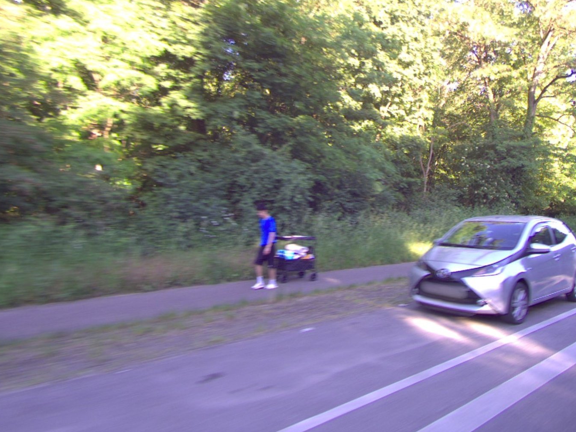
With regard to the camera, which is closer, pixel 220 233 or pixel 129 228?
pixel 129 228

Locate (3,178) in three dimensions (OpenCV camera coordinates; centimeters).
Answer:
(-541, -69, 832)

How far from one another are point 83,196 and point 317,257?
5653mm

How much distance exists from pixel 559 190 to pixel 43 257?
31544mm

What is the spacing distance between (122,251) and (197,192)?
4101mm

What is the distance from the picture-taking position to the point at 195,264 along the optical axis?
918cm

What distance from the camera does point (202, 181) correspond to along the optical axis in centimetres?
1062

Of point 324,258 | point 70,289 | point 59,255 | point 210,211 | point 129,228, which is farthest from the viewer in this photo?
point 324,258

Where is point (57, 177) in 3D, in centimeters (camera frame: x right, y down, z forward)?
(-493, -81, 930)

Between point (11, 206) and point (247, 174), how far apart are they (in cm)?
538

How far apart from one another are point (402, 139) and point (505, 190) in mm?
6689

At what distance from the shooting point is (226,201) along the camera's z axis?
1158cm

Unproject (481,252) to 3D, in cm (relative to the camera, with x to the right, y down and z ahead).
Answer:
(273, 50, 589)

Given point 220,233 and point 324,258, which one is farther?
point 324,258

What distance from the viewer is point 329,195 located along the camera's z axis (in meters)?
14.2

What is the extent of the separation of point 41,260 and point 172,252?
243cm

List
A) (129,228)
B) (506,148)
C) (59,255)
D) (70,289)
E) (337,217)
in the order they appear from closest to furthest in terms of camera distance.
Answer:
(70,289), (59,255), (129,228), (337,217), (506,148)

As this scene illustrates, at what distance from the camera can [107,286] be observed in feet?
26.1

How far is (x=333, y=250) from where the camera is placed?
1155 cm

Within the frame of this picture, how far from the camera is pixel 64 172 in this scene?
9339mm

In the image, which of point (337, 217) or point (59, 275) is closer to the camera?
point (59, 275)

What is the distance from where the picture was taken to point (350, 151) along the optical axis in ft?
51.5

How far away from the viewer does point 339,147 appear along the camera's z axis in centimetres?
1559
